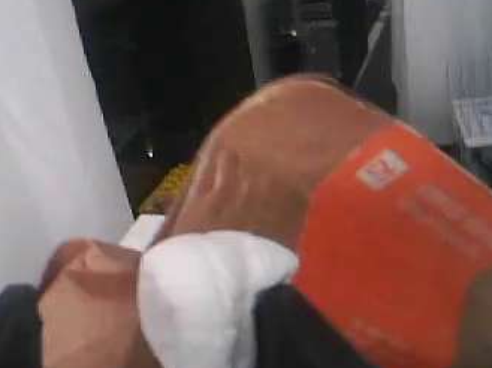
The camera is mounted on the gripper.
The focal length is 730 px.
the brown-orange pouch at (395, 249) side relative to gripper (left/right): Right
